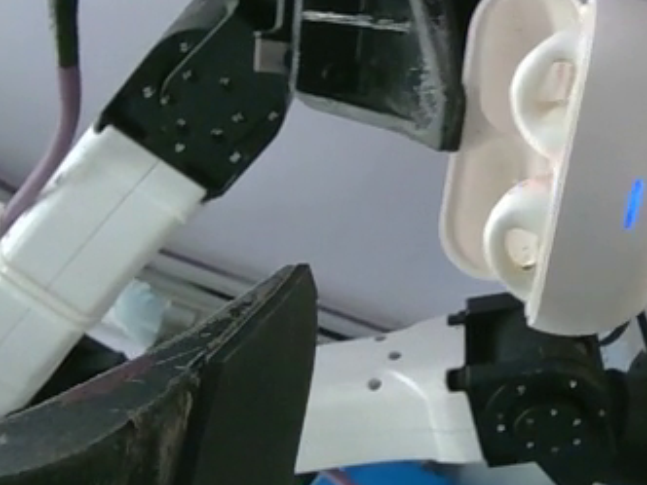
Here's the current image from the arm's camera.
<question>In this picture, how far from the camera is point 326,275, in centimeters?</question>
<answer>81.7 cm.</answer>
<question>In this picture, how far from the camera is point 501,228, in centimeters?</question>
<answer>15.9 cm.</answer>
<question>In this picture, how far from the camera is point 2,435, in centimeters?</question>
<answer>8.6 cm.</answer>
<question>In this picture, how far from the camera is point 492,137, in centimeters?</question>
<answer>16.5 cm.</answer>
